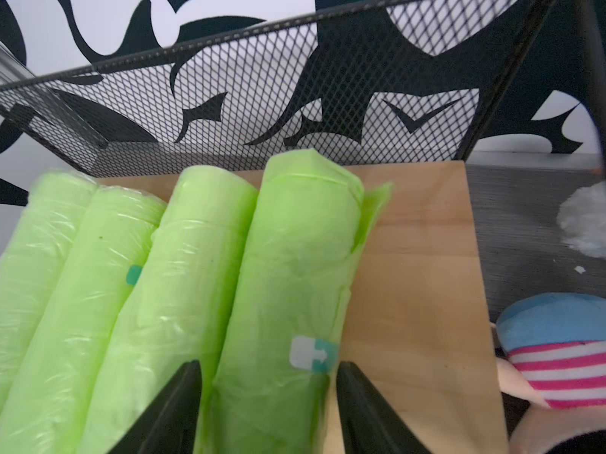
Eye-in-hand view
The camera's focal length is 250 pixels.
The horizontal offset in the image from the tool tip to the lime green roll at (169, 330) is 40 millimeters left.
